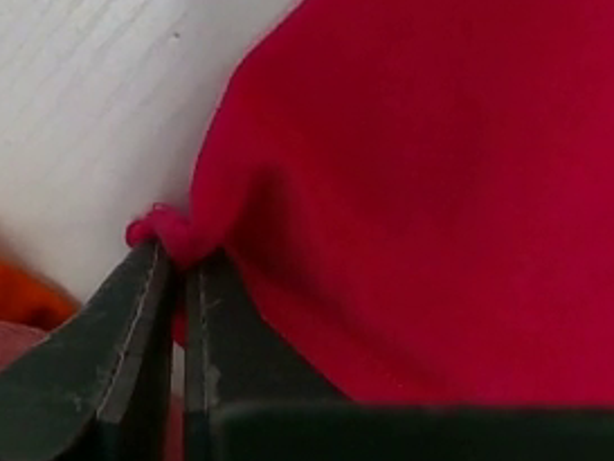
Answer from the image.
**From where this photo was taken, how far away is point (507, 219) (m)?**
0.143 meters

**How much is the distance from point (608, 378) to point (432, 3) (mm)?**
74 millimeters

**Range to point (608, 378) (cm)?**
15.8 centimeters

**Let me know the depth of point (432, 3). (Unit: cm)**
12.5 centimeters

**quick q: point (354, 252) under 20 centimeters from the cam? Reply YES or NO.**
YES

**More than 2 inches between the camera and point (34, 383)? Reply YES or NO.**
YES

